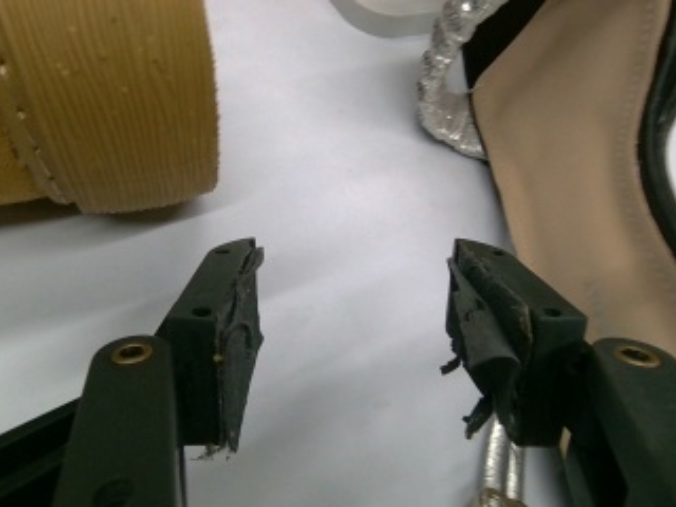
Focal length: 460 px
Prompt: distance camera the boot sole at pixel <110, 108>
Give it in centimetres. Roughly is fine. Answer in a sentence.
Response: The boot sole at pixel <110, 108> sits 9 centimetres from the camera.

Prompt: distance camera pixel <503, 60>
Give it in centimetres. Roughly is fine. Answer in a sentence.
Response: Pixel <503, 60> sits 19 centimetres from the camera.

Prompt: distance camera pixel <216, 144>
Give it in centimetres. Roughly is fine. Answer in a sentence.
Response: Pixel <216, 144> sits 11 centimetres from the camera.

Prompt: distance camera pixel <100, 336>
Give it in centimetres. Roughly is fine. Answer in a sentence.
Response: Pixel <100, 336> sits 13 centimetres from the camera.

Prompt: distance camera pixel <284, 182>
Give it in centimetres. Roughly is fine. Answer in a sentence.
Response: Pixel <284, 182> sits 17 centimetres from the camera.

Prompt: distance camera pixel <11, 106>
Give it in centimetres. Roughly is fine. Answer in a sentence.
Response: Pixel <11, 106> sits 9 centimetres from the camera.

